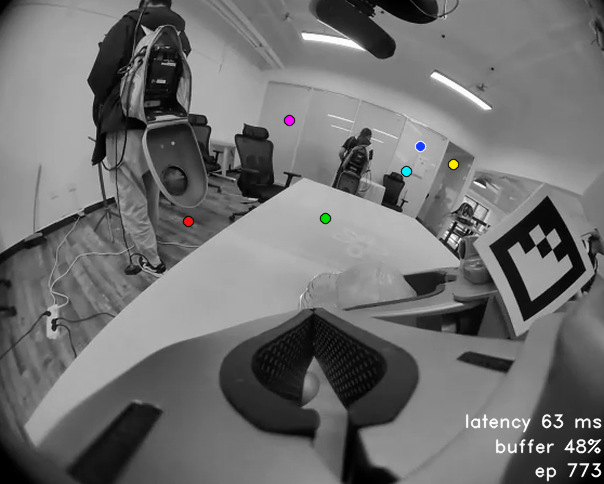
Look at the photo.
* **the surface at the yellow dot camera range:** 2.97 meters
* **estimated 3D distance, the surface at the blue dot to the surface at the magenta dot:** 2.84 meters
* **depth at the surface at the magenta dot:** 2.91 meters
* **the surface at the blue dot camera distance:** 2.63 meters
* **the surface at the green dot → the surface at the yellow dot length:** 4.91 meters
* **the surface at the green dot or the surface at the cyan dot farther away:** The surface at the cyan dot
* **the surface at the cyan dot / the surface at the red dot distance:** 3.91 meters
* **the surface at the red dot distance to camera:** 1.49 meters
